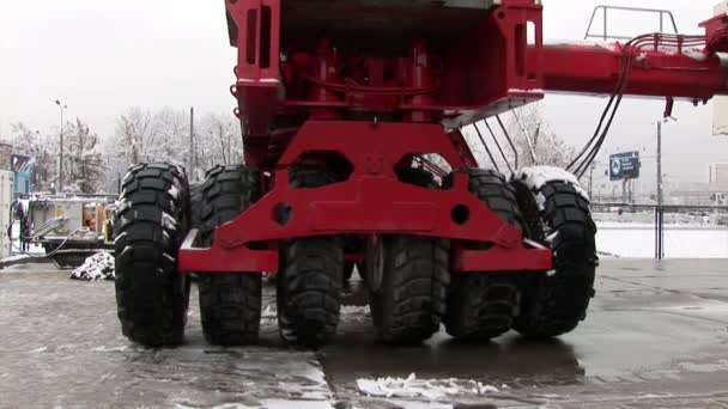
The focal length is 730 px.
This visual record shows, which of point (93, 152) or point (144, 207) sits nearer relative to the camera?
point (144, 207)

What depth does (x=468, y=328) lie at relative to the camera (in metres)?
5.31

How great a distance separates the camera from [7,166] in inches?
2386

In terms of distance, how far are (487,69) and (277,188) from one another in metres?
1.79

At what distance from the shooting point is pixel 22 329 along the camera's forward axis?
20.8 feet

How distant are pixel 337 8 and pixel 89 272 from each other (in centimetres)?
775

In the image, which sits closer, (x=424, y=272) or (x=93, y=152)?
(x=424, y=272)

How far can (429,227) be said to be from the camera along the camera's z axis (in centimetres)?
485

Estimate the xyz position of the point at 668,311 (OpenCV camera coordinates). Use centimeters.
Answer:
(325, 114, 776)

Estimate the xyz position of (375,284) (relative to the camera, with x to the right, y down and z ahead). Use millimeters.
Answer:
(85, 592, 5402)

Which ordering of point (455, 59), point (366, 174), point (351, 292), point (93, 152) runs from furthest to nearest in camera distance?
point (93, 152)
point (351, 292)
point (455, 59)
point (366, 174)

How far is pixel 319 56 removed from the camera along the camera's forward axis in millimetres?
5387

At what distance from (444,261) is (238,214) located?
1.48 metres

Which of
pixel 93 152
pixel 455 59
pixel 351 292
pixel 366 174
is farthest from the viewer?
pixel 93 152

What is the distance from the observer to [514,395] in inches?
163

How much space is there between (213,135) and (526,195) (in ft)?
246

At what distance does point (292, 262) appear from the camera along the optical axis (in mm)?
4949

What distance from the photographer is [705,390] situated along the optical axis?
4.29 metres

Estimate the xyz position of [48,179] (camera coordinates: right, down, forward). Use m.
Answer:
(-34.40, -2.68, 79.19)

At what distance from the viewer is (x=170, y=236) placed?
16.2ft

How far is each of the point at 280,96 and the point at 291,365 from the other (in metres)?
1.82

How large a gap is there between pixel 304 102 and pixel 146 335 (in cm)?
198
